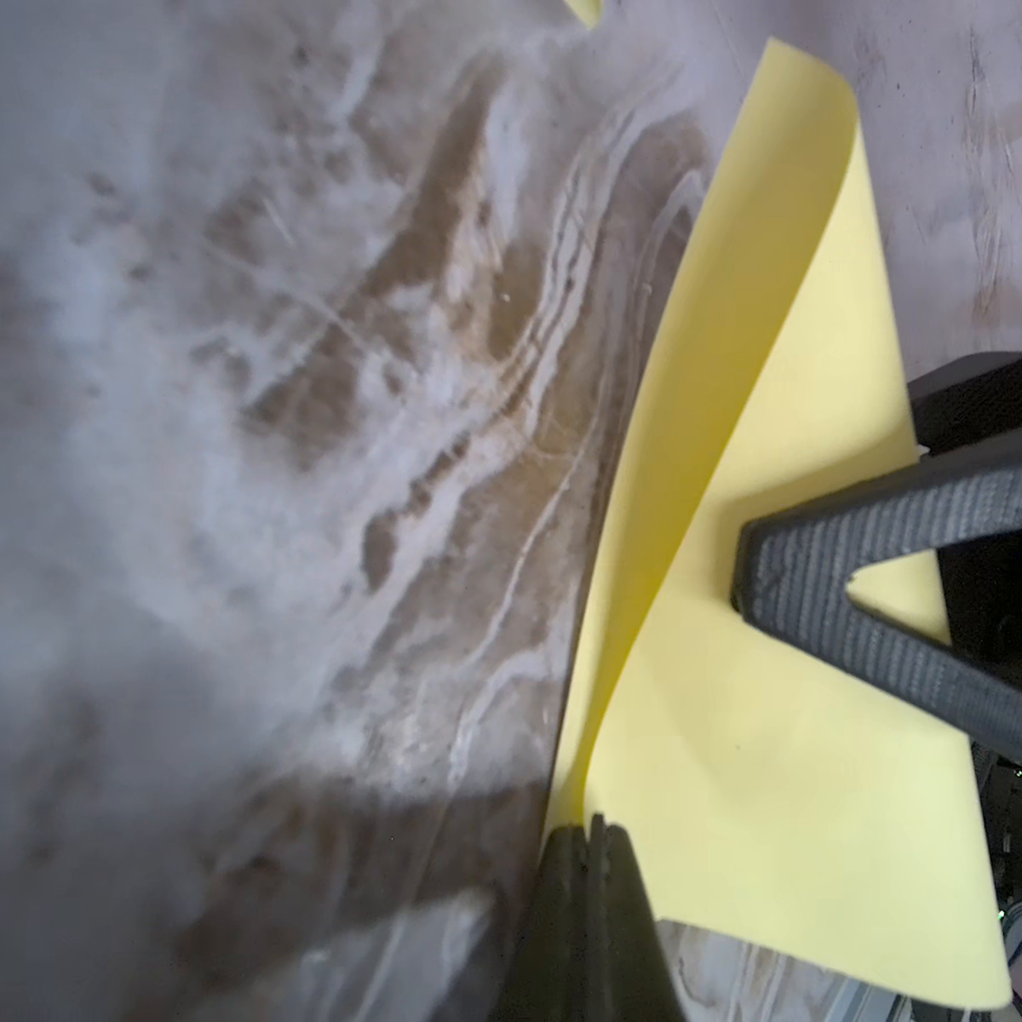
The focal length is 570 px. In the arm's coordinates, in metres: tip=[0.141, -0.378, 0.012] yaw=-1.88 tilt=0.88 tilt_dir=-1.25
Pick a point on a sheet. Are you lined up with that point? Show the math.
Sheet: at (773, 795)
Where the gripper would land if it went straight down: (568, 845)
Gap right in the picture ≈ 0.029 m
Gap up in the picture ≈ 0.006 m
Picture right, in the arm's axes = (cos(yaw), sin(yaw)) = (cos(-1.88), sin(-1.88)) = (-0.304, -0.953)
Picture up, in the arm's axes = (-sin(yaw), cos(yaw)) = (0.953, -0.304)
Move = gap right * picture right + gap up * picture up = 0.029 * (-0.304, -0.953) + 0.006 * (0.953, -0.304) = (-0.003, -0.029) m
New position = tip + move = (0.141, -0.378) + (-0.003, -0.029) = (0.138, -0.407) m
Length of the move = sqrt((-0.003)^2 + (-0.029)^2) = 0.029 m
Lined up (within 0.02 m)? 0.029 >= 0.02, so no
